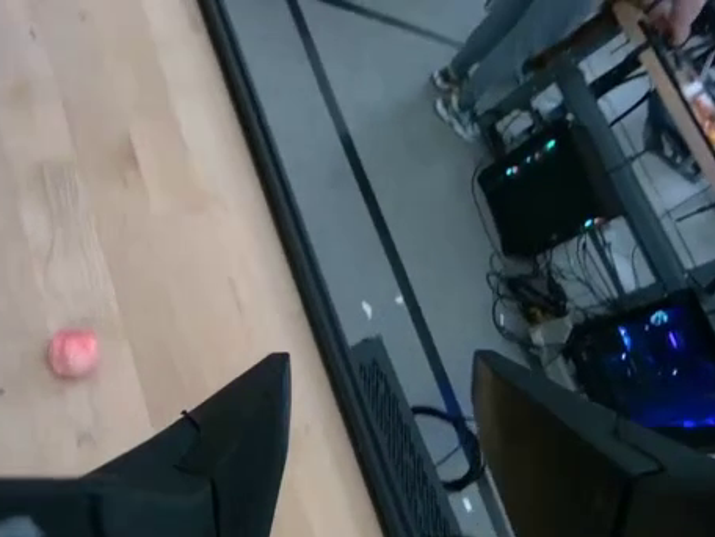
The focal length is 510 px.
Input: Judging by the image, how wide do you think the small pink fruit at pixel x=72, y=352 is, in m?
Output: Around 0.03 metres.
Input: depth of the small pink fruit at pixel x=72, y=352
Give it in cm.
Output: Around 31 centimetres.
